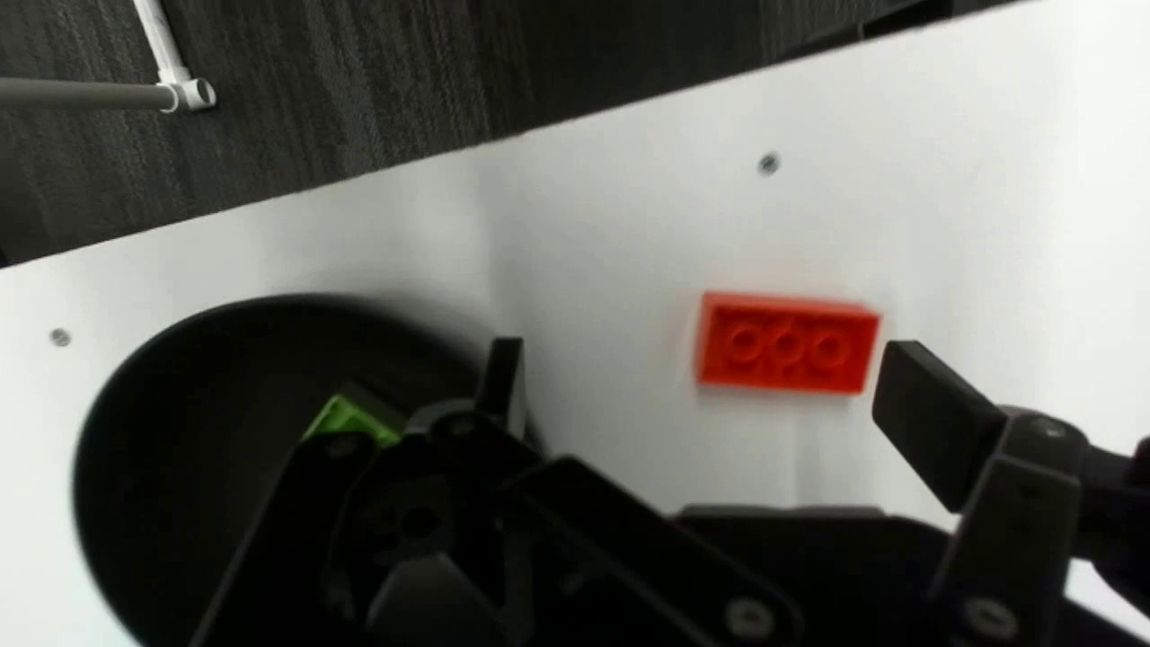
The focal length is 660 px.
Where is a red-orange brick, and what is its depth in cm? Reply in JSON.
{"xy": [787, 346], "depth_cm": 25.9}
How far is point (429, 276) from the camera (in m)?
0.271
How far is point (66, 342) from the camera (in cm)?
28.1
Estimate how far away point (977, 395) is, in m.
0.129
